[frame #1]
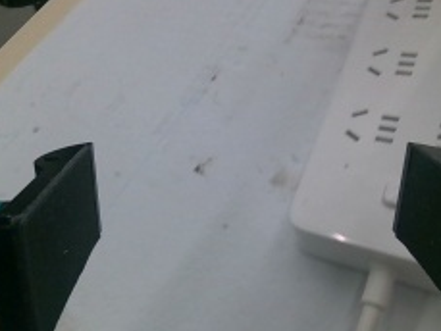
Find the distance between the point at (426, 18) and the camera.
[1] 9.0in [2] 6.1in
[1] 9.0in

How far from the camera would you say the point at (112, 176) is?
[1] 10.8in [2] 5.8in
[1] 10.8in

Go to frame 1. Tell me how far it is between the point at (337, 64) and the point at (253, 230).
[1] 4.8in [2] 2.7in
[1] 4.8in

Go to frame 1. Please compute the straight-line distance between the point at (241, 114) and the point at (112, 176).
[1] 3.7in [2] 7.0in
[1] 3.7in

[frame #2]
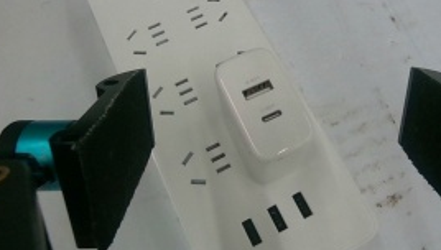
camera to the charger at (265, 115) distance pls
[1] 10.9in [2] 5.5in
[2] 5.5in

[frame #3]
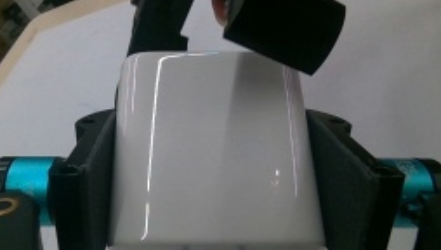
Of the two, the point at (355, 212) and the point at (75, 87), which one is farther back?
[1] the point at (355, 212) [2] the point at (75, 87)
[2] the point at (75, 87)

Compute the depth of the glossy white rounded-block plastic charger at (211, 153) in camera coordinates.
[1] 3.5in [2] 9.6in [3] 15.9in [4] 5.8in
[1] 3.5in

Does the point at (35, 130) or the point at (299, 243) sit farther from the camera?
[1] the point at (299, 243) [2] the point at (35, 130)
[2] the point at (35, 130)

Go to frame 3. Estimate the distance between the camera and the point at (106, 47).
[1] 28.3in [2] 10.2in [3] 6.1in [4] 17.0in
[4] 17.0in

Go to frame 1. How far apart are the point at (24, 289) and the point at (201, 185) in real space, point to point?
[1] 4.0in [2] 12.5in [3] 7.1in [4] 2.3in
[3] 7.1in

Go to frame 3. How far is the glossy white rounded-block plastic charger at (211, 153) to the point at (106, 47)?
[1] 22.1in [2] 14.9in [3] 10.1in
[2] 14.9in

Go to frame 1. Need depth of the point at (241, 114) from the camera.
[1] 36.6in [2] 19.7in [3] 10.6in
[3] 10.6in

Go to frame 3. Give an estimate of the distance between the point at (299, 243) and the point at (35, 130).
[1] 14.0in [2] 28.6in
[1] 14.0in

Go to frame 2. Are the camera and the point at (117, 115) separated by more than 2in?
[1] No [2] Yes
[2] Yes

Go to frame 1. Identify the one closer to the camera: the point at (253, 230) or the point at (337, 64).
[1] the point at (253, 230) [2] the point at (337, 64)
[1] the point at (253, 230)

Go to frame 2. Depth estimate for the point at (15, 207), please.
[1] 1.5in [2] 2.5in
[2] 2.5in

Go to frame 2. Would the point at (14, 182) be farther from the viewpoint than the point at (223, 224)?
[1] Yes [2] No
[2] No

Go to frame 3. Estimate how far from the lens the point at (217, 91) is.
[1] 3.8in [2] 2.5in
[1] 3.8in

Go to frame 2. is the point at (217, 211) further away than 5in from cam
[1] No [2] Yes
[2] Yes

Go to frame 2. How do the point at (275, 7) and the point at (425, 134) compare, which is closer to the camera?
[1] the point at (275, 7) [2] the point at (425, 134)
[2] the point at (425, 134)

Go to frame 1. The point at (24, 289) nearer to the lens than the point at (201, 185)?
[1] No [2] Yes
[2] Yes

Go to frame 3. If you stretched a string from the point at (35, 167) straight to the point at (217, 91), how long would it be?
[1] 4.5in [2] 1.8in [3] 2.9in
[2] 1.8in

